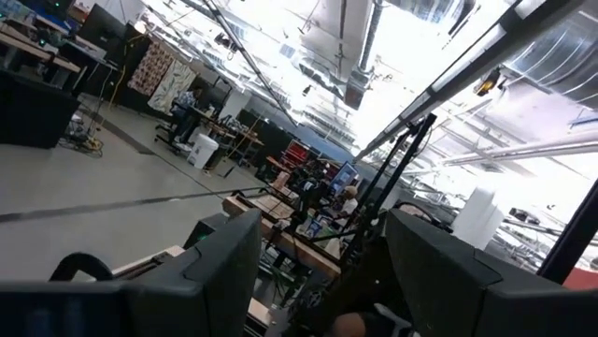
The camera sees point <365, 270> at a depth of 0.55 metres.
The camera sees point <121, 54> at a depth of 4.61 metres.
The camera sees point <136, 58> at a depth of 4.89 metres.
The camera sees point <481, 54> at a depth of 1.85 metres.
The camera sees point <532, 227> at a depth of 4.59 metres.
The camera sees point <228, 314> at a depth of 0.07 metres.
